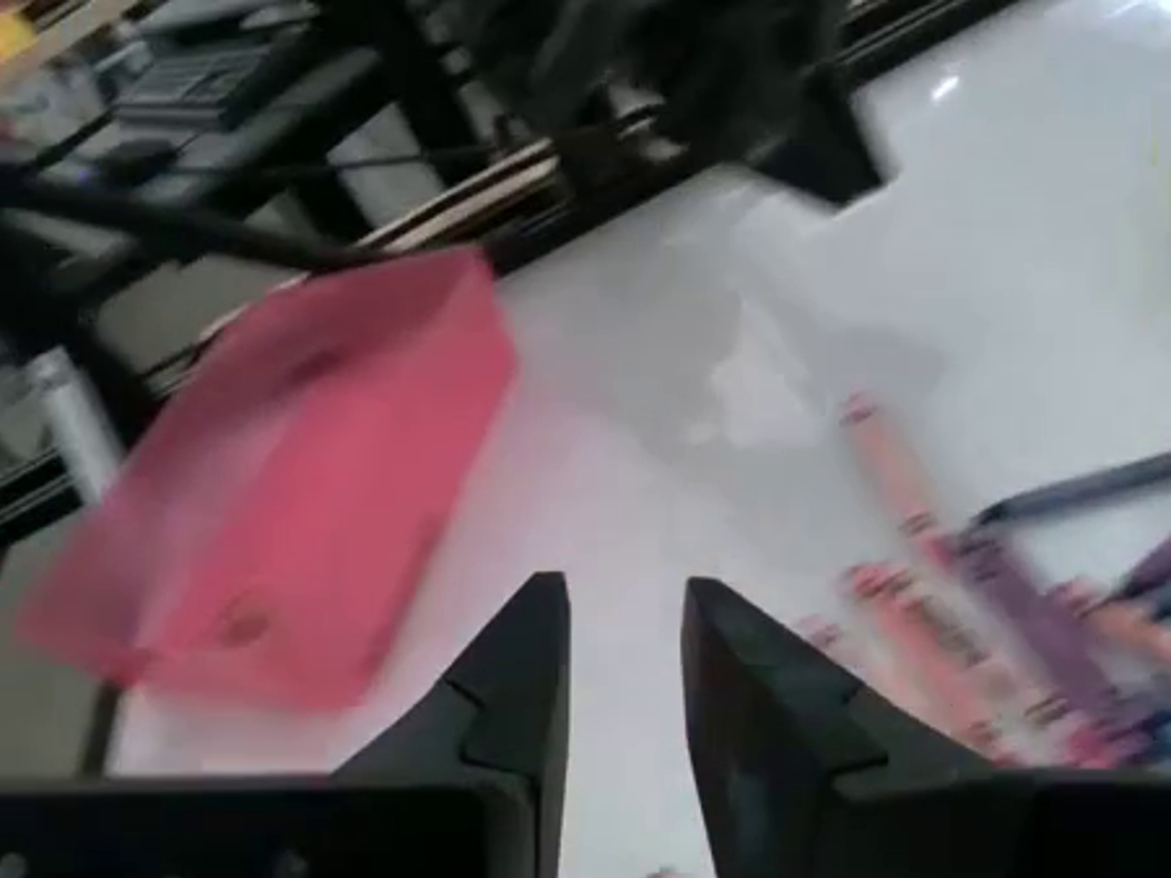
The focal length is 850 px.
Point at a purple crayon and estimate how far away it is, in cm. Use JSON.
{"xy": [1045, 624], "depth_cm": 28.4}
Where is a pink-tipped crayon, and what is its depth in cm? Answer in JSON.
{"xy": [884, 453], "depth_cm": 35.7}
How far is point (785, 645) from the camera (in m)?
0.09
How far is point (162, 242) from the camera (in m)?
0.49
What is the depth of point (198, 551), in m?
0.49
